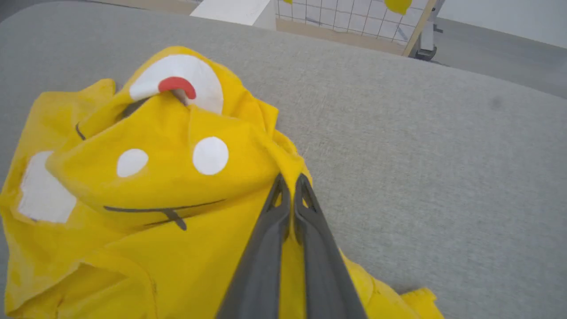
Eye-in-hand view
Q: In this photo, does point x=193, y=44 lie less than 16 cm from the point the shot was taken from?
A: No.
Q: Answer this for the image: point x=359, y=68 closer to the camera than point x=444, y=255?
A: No.
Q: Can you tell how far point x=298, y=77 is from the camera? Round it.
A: Approx. 24 cm.
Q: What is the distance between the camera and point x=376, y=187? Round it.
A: Approx. 18 cm.
